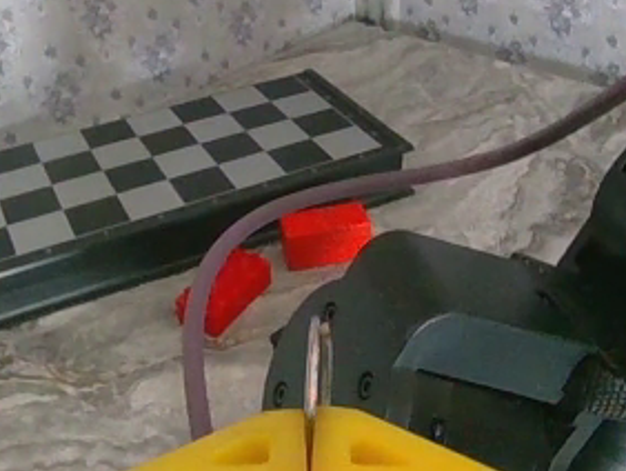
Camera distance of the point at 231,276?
0.577 meters
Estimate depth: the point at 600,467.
0.237 meters
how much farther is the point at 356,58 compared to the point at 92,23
0.120 meters
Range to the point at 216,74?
0.931 meters
